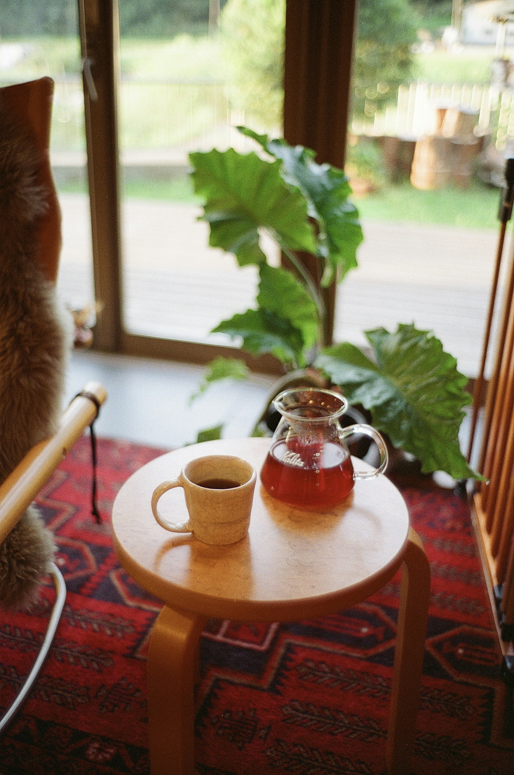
* **the beige ceramic cup width (metres):** 0.12
* **the wooden table top estimated length (metres):** 0.32
* **camera-to-black cord distance (metres):** 1.55
* **closest to lens, the wooden table top or the green plant seen at (298,307):** wooden table top
